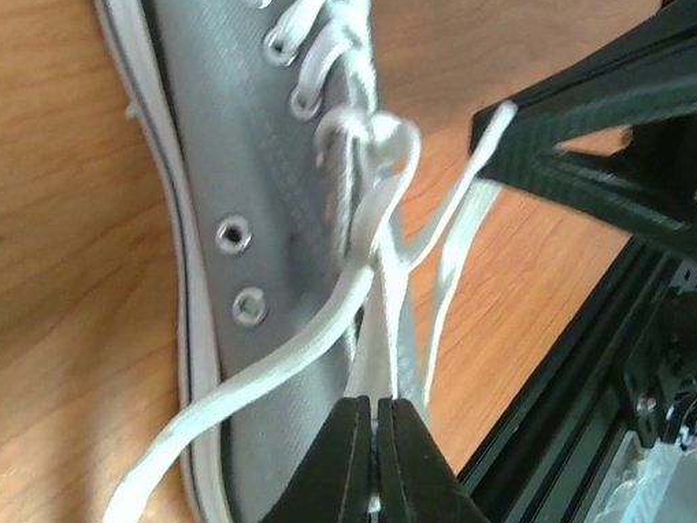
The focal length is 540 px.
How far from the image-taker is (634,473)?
0.350 metres

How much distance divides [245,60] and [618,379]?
12.54 inches

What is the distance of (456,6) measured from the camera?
266 millimetres

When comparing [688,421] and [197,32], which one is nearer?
[197,32]

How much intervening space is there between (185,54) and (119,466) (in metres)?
0.109

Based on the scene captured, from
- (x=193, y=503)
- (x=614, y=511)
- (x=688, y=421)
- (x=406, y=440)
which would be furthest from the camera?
(x=688, y=421)

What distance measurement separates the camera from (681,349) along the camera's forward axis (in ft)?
1.244

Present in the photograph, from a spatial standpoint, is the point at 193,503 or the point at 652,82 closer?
the point at 652,82

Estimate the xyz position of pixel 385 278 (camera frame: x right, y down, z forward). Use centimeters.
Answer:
(0.8, 0.4, 11.5)

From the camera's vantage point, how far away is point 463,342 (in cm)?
24.9

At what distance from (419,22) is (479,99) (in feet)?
0.172

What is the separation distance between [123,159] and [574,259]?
0.890 ft

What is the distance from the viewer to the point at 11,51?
13.6 cm

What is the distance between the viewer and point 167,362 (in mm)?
158

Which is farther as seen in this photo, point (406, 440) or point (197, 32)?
point (197, 32)

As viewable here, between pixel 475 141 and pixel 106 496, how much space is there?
0.138 m

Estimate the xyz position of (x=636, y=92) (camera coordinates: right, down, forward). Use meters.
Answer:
(0.071, -0.042, 0.127)

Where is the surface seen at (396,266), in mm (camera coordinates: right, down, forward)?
(11, 1, 120)

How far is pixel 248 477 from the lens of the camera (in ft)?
0.446

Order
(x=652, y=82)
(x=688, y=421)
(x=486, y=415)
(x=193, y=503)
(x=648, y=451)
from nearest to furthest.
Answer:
(x=652, y=82), (x=193, y=503), (x=486, y=415), (x=648, y=451), (x=688, y=421)

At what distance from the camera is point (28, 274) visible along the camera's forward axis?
0.136 m

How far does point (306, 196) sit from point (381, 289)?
3.3 centimetres

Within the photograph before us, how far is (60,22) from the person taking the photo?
5.68 inches
